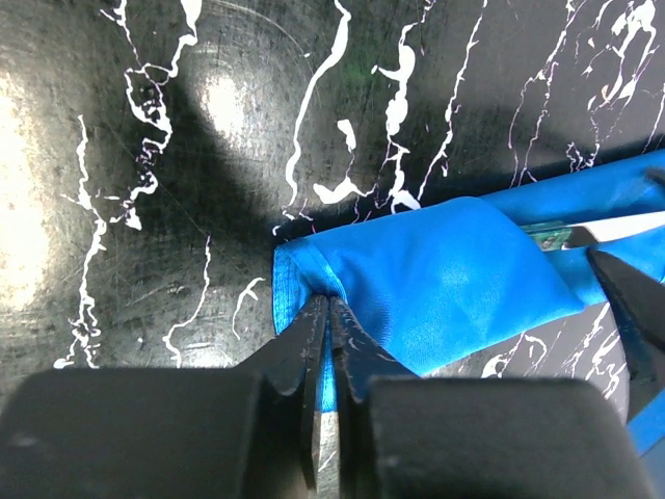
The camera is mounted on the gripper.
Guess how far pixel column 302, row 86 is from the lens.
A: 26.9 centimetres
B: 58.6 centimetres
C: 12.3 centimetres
C
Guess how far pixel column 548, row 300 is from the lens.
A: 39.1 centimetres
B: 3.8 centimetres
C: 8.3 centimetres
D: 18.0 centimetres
D
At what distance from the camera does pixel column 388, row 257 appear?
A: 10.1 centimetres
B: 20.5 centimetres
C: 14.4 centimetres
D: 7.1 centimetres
C
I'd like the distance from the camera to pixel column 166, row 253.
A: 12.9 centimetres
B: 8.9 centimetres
A
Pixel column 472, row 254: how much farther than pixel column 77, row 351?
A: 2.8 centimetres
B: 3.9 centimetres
A
